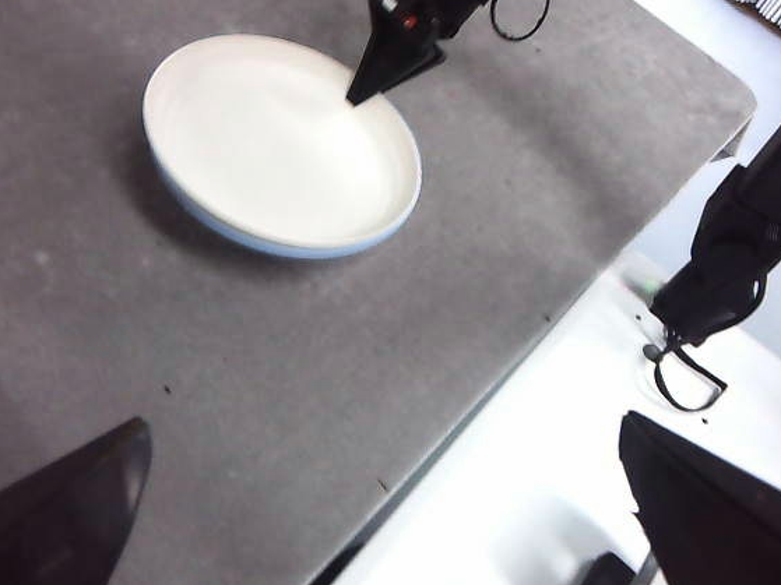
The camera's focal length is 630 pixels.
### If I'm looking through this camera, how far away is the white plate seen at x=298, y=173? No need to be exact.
Around 21 in

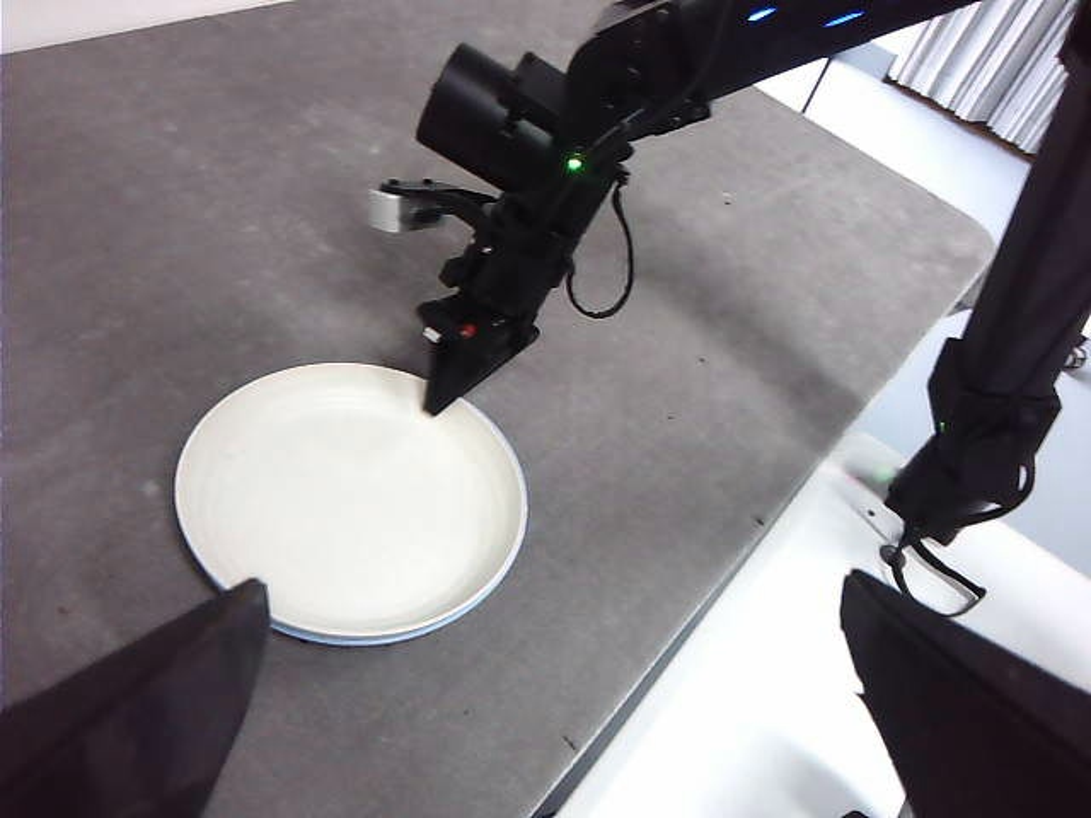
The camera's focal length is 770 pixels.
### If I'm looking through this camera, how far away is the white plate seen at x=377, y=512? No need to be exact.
Around 19 in

